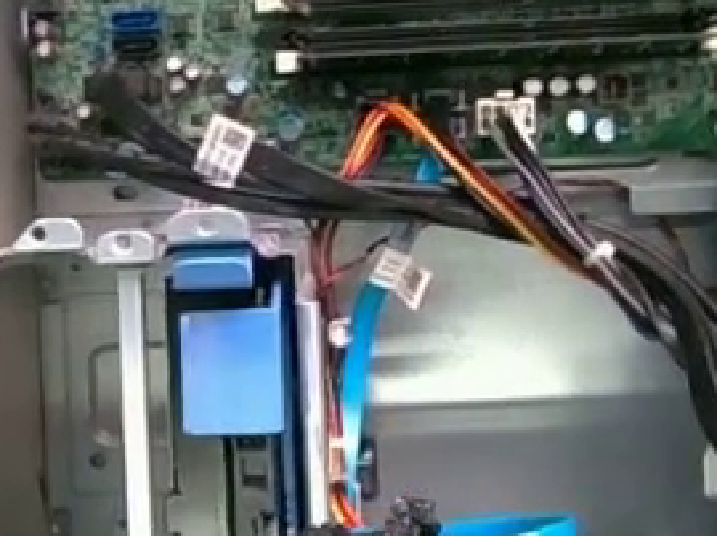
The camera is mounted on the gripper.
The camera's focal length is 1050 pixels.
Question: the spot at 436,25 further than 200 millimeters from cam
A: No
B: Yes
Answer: B

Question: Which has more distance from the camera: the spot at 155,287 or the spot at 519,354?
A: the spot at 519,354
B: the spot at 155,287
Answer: A

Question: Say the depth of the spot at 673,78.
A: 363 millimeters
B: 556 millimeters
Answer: A

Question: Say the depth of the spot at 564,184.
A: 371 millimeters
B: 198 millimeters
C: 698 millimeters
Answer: A

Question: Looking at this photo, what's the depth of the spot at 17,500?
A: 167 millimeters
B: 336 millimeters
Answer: B

